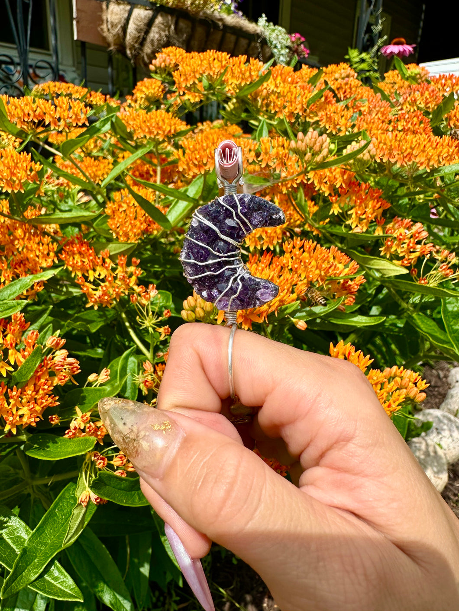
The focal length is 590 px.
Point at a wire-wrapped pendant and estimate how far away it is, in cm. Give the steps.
Position in the image: (227, 240)
Edges: (227, 318), (232, 142)
Size in the image = √((232 − 227)² + (318 − 142)²) = 176 px
Actual size ≈ 5.2 cm
Distance from the camera = focal length × actual size ÷ size in the image = 590 × 5.2 ÷ 176 = 17.4 cm
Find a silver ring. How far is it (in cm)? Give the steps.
Position in the image: (231, 359)
Edges: (231, 397), (232, 324)
Size in the image = √((232 − 231)² + (397 − 324)²) = 73 px
Actual size ≈ 2.3 cm
Distance from the camera = focal length × actual size ÷ size in the image = 590 × 2.3 ÷ 73 = 18.6 cm
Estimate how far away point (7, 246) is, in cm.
22.9
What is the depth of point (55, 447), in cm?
19.0
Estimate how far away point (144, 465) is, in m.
0.15
